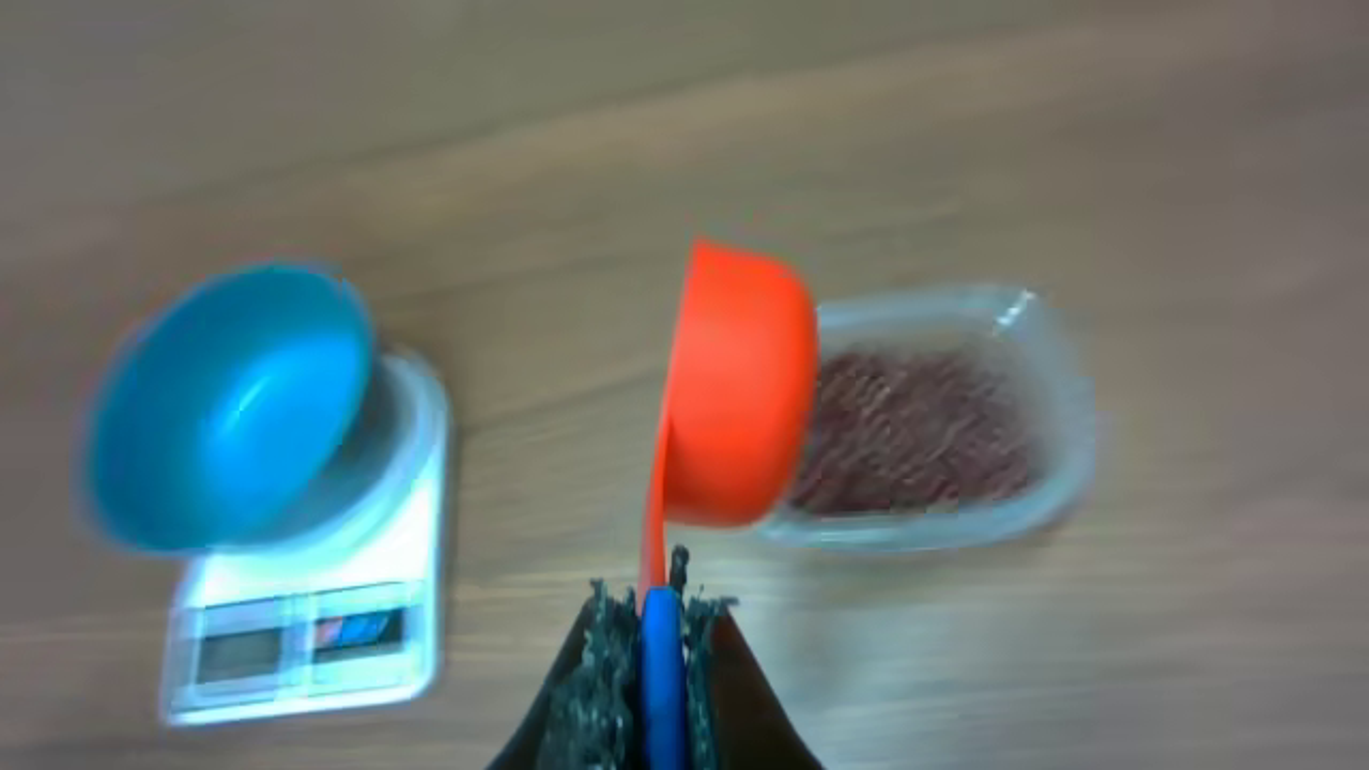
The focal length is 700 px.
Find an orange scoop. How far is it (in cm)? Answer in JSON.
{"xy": [734, 430], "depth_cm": 12.5}
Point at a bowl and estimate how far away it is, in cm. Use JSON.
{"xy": [236, 386], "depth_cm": 44.0}
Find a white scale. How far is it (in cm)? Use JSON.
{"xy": [306, 619], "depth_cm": 39.2}
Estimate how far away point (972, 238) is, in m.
0.438
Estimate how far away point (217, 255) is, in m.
0.580
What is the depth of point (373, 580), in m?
0.392
